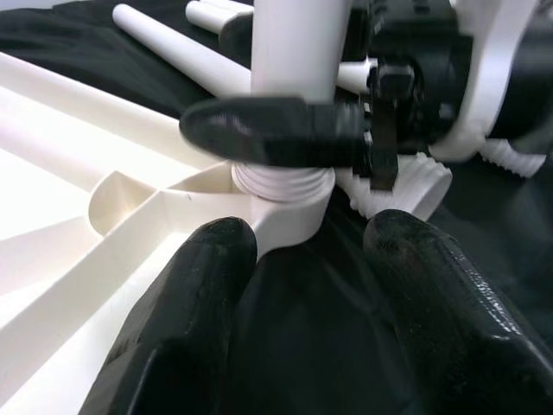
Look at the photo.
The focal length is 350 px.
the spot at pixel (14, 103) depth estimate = 23.0 centimeters
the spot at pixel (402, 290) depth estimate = 7.6 centimeters
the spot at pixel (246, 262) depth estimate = 8.6 centimeters
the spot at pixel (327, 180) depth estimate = 15.7 centimeters
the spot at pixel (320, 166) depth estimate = 11.8 centimeters
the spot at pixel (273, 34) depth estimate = 11.3 centimeters
